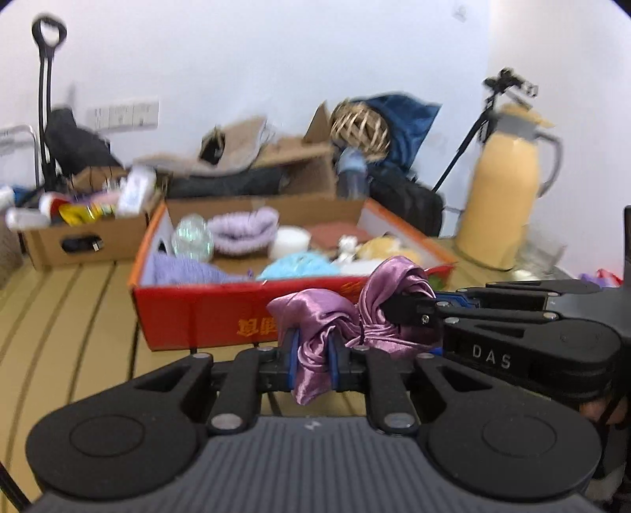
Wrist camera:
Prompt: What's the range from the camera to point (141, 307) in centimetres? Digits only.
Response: 20.2

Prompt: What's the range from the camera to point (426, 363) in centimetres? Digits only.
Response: 8.9

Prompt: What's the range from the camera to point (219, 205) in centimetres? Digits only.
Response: 40.3

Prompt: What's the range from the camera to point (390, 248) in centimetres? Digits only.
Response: 35.9

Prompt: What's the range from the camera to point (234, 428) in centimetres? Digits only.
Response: 5.7

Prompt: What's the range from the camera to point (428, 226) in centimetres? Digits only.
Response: 59.2

